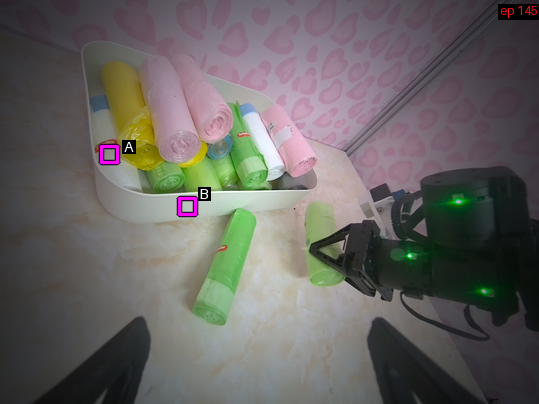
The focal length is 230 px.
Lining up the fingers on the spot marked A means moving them 17.7 cm left and 1.3 cm up.
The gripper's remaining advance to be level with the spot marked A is 20.2 cm.
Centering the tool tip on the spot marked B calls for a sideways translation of 8.8 cm left.
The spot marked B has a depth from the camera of 28.0 cm.
